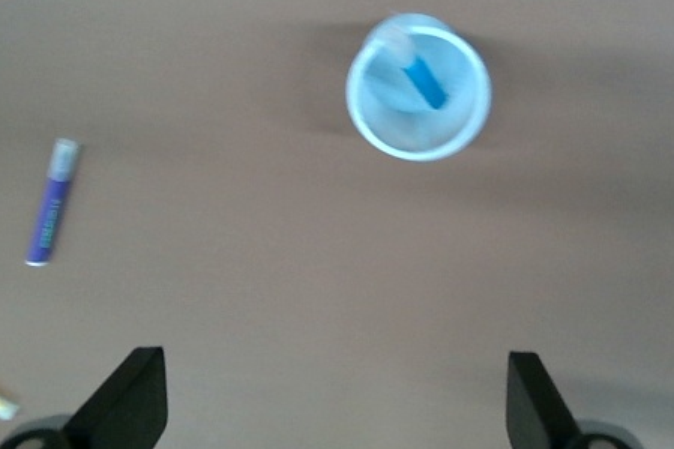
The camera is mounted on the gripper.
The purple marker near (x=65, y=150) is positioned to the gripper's left.
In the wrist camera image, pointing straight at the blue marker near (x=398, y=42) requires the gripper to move up.
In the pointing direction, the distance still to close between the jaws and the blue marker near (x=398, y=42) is 21.9 cm.
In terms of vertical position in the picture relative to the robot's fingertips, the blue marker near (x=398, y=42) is further up.
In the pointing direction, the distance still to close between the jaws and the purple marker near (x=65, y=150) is 34.4 cm.
